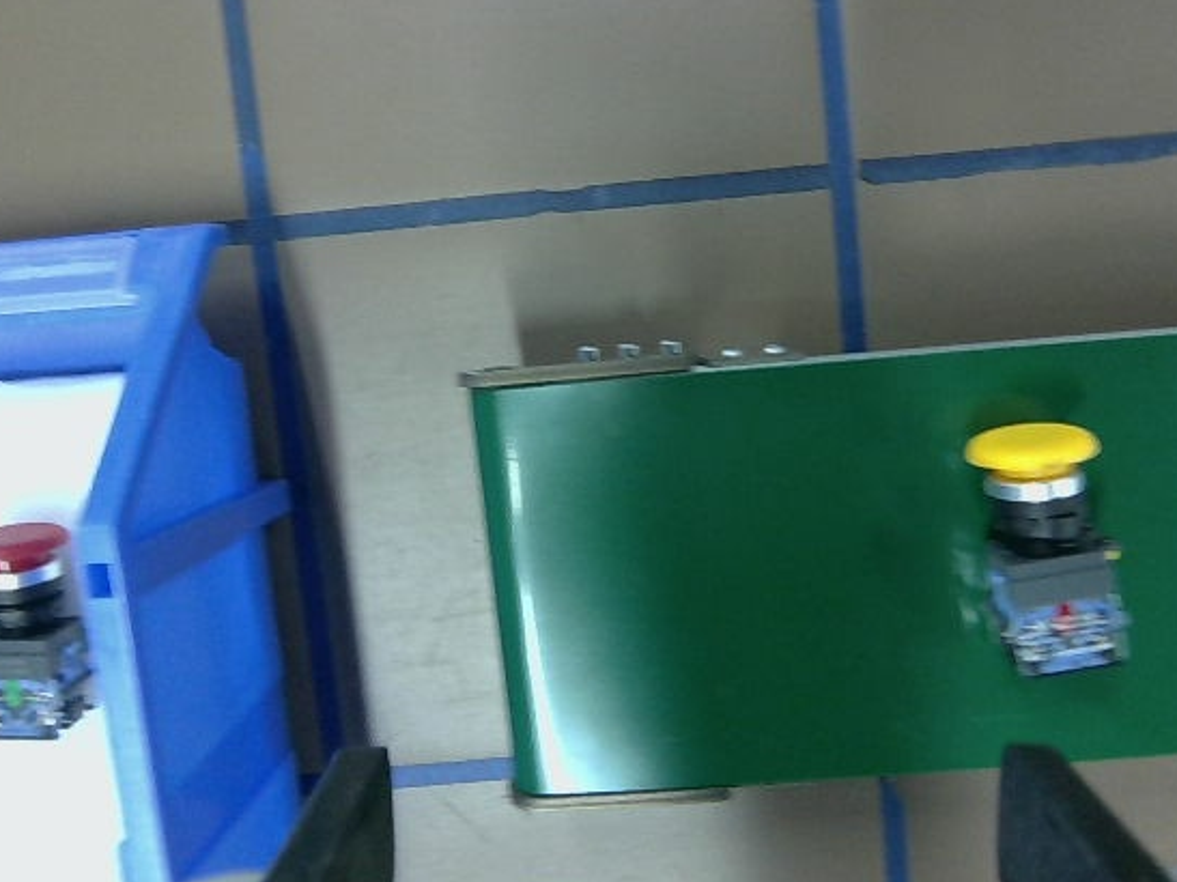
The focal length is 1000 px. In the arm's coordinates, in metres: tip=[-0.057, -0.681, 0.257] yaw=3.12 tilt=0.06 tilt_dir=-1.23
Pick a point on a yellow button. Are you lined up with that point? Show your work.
Yellow button: pixel (1020, 452)
Where the gripper would land: (679, 540)
Error right in the picture ~ 0.113 m
Error up in the picture ~ 0.030 m
Picture right, in the arm's axes = (cos(yaw), sin(yaw)) = (cos(3.12), sin(3.12)) = (-1.000, 0.022)
Picture up, in the arm's axes = (-sin(yaw), cos(yaw)) = (-0.022, -1.000)
Move = error right * picture right + error up * picture up = 0.113 * (-1.000, 0.022) + 0.030 * (-0.022, -1.000) = (-0.114, -0.028) m
Goal = tip + move = (-0.057, -0.681) + (-0.114, -0.028) = (-0.171, -0.709) m
Length of the move = sqrt((-0.114)**2 + (-0.028)**2) = 0.117 m
Lined up (within 0.02 m)? 0.117 >= 0.02, so no
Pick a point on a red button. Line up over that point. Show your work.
Red button: pixel (22, 545)
Where the gripper would land: (679, 540)
Error right in the picture ~ -0.242 m
Error up in the picture ~ 0.002 m
Picture right, in the arm's axes = (cos(yaw), sin(yaw)) = (cos(3.12), sin(3.12)) = (-1.000, 0.022)
Picture up, in the arm's axes = (-sin(yaw), cos(yaw)) = (-0.022, -1.000)
Move = error right * picture right + error up * picture up = -0.242 * (-1.000, 0.022) + 0.002 * (-0.022, -1.000) = (0.242, -0.007) m
Goal = tip + move = (-0.057, -0.681) + (0.242, -0.007) = (0.185, -0.688) m
Length of the move = sqrt(0.242**2 + (-0.007)**2) = 0.242 m
Lined up before moving (within 0.02 m)? 0.242 >= 0.02, so no
